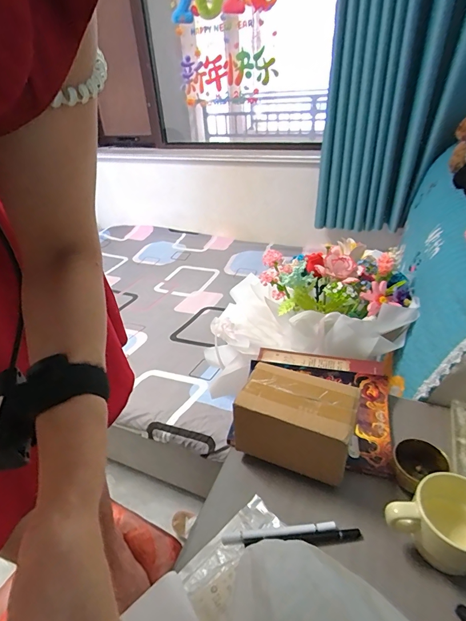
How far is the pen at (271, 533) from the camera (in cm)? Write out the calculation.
Edge pixels: (221, 540), (336, 527)
Real size across the line of sight ≈ 14.2 cm
Apparent size = sqrt((336 - 221)^2 + (540 - 527)^2) = 116 px
Focal length ≈ 350 px
Distance = focal length * real size / apparent size = 350 * 14.2 / 116 = 42.8 cm
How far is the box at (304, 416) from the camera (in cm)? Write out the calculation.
Edge pixels: (233, 404), (352, 436)
Real size across the line of sight ≈ 17.4 cm
Apparent size = sqrt((352 - 233)^2 + (436 - 404)^2) = 123 px
Distance = focal length * real size / apparent size = 350 * 17.4 / 123 = 49.5 cm
